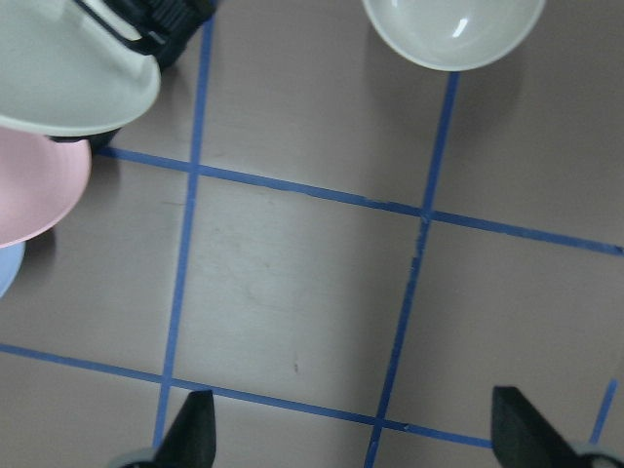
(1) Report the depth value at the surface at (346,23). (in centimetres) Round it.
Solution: Approx. 43 cm
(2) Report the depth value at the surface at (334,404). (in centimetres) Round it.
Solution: Approx. 51 cm
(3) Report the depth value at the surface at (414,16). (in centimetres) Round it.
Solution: Approx. 42 cm
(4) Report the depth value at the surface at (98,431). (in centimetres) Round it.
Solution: Approx. 52 cm
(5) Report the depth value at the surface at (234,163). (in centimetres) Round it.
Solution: Approx. 46 cm
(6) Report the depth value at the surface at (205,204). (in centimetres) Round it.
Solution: Approx. 47 cm
